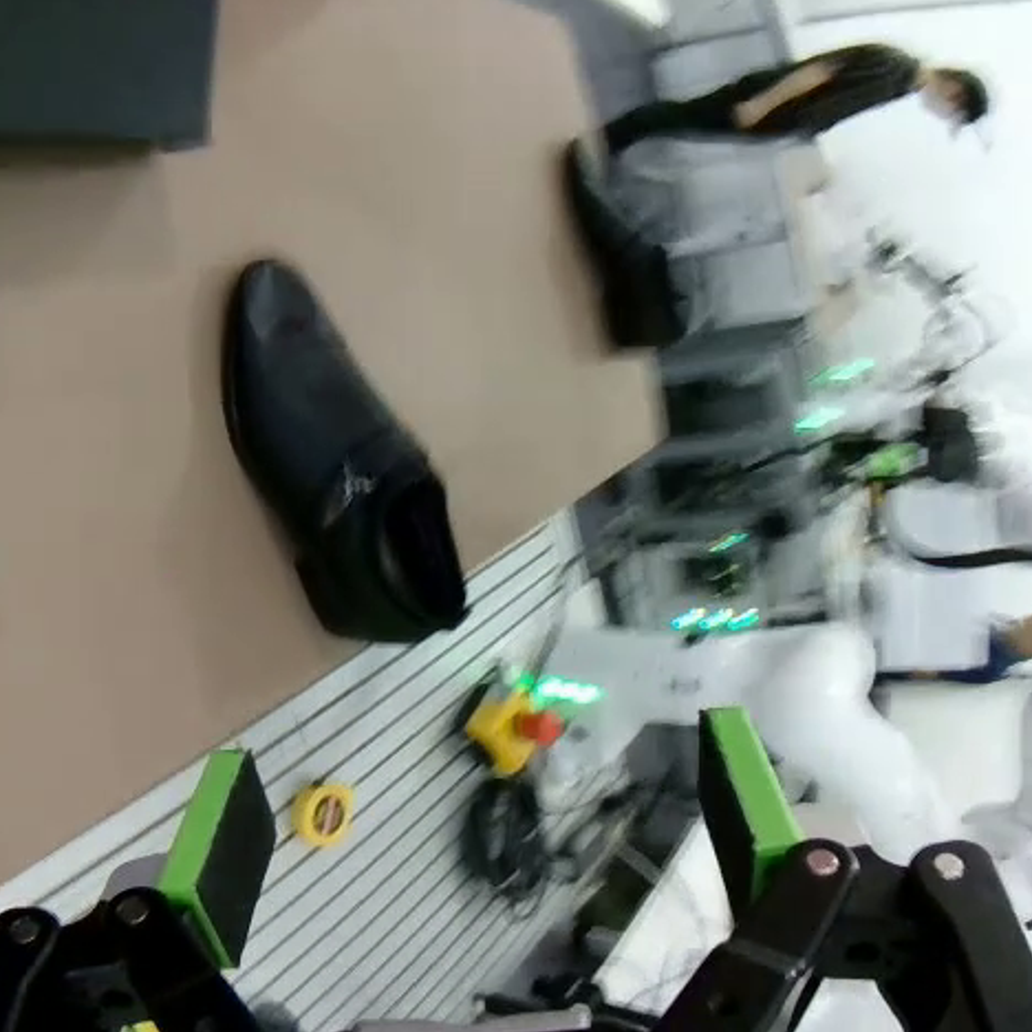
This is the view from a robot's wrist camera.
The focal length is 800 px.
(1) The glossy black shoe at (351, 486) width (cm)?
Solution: Approximately 9.8 cm.
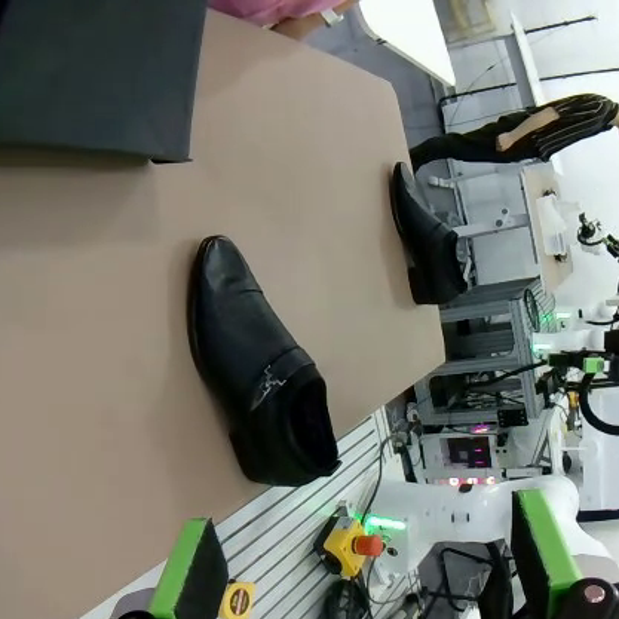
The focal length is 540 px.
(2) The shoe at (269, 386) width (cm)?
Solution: Approximately 10.0 cm.
